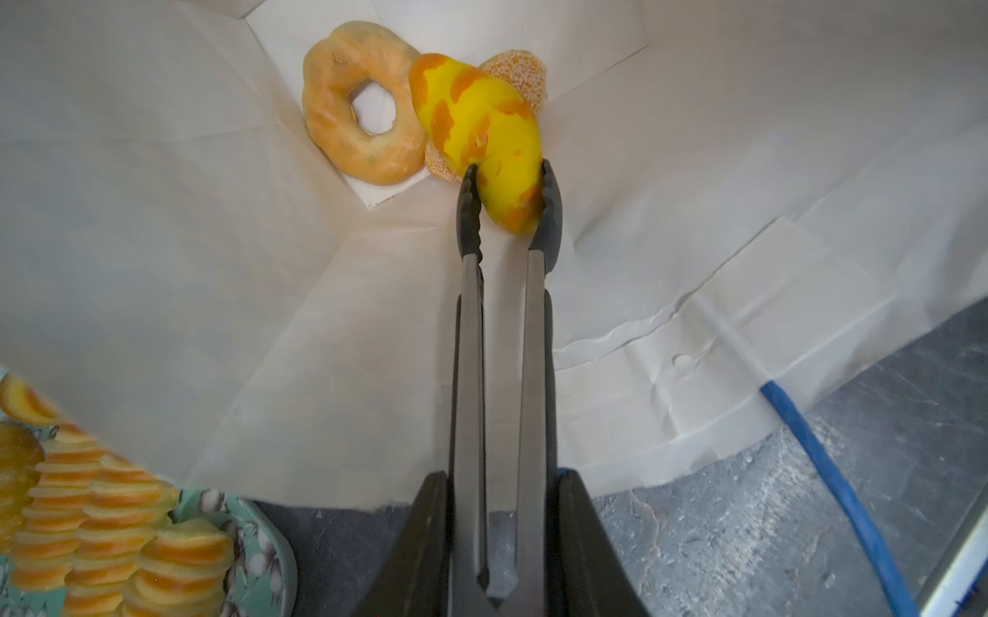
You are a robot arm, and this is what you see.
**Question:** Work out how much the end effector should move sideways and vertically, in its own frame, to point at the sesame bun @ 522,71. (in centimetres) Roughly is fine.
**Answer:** Right: 2 centimetres, up: 11 centimetres

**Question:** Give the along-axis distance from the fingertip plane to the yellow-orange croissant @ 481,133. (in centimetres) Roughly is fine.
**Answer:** Approx. 12 centimetres

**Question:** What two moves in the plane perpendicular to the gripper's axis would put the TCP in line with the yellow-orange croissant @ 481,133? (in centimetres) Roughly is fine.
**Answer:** Left: 1 centimetre and up: 8 centimetres

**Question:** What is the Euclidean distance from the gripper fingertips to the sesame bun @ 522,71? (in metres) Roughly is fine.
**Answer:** Approx. 0.24 metres

